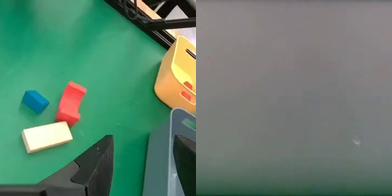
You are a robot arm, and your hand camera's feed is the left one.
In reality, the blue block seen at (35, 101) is 3.3 centimeters wide.
